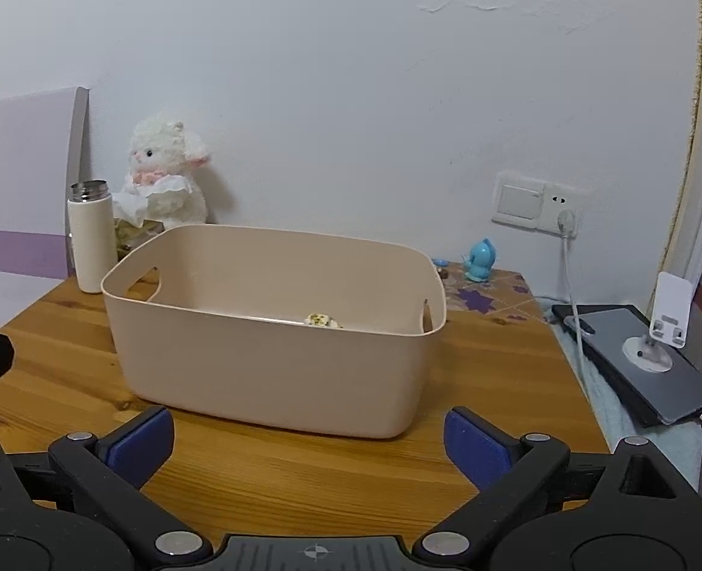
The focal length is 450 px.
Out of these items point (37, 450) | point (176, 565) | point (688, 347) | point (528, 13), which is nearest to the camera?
point (176, 565)

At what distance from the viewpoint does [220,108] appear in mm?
734

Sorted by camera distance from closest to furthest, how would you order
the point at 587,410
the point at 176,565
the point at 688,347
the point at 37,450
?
1. the point at 176,565
2. the point at 37,450
3. the point at 587,410
4. the point at 688,347

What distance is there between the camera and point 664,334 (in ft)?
1.833

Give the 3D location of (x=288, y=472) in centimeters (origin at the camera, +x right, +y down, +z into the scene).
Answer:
(-4.8, 14.9, 33.8)

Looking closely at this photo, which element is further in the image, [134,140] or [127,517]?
[134,140]

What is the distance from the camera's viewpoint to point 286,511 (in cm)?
30.2

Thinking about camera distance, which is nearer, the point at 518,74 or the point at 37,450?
the point at 37,450

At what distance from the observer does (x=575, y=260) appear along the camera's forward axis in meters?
0.791

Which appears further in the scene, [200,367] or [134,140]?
[134,140]

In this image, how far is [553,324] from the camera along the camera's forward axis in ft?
2.413

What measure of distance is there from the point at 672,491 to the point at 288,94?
2.509 feet

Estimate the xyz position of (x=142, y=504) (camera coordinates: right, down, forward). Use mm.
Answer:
(-34, 36, 62)

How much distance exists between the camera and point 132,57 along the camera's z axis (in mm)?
695

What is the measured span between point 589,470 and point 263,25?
781mm

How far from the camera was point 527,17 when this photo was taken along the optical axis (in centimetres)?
62.2

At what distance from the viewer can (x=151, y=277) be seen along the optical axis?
2.063ft

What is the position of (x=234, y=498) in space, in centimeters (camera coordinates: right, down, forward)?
(-8.5, 16.0, 30.5)

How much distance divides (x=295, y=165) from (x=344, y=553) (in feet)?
2.497

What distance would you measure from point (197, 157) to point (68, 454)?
68.5 centimetres

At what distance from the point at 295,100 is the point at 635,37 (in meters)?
0.631

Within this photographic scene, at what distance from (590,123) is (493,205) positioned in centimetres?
24.2

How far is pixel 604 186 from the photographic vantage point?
2.384ft
